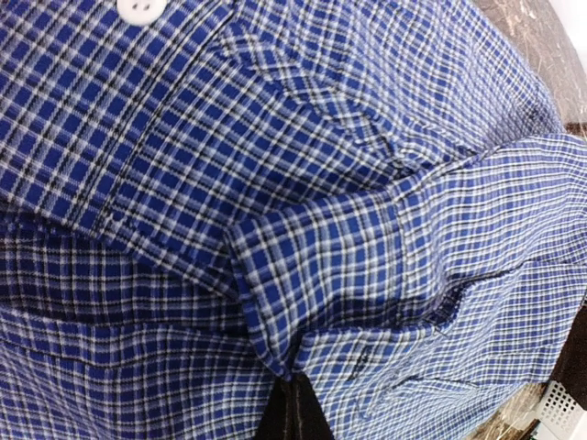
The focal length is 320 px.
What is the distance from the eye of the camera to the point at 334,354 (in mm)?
94

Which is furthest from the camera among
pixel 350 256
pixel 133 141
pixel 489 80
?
pixel 489 80

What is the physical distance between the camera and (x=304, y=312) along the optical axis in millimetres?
89

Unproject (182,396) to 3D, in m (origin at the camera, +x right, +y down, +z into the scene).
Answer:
(-0.034, 0.057, 0.088)

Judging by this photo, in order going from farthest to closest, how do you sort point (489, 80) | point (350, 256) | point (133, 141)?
point (489, 80), point (350, 256), point (133, 141)

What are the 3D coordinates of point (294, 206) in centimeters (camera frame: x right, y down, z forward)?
(0.3, -0.4, 8.9)

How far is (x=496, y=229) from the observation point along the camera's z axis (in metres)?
0.125

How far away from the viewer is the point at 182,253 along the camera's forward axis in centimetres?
8.0

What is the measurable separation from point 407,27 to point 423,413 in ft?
0.697

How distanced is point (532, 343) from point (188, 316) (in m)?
0.201

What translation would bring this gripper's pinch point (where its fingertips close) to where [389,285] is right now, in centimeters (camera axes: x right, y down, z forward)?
(3.3, -3.2, 1.1)

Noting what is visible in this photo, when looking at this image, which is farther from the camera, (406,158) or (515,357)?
(515,357)

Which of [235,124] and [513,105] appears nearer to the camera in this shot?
[235,124]

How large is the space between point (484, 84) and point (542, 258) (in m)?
0.119

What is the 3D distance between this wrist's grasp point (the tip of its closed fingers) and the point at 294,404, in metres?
0.018

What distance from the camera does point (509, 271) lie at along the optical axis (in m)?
0.138

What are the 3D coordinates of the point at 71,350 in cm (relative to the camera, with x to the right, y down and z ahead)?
(-6.0, 3.6, 6.9)

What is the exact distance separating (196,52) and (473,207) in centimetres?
11.9

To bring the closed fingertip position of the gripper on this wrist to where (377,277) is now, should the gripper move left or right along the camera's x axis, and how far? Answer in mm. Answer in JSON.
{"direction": "right", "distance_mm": 28}

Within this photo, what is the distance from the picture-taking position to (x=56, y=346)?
0.067 meters

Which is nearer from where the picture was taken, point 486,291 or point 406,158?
point 406,158

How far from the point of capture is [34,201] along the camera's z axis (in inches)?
2.21

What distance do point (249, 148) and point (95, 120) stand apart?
0.042 metres

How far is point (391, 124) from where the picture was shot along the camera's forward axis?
0.097 meters

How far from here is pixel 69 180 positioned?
61 mm

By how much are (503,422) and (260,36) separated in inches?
19.31

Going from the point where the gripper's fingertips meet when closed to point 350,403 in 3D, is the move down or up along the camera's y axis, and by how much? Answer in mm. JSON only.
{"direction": "down", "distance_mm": 24}
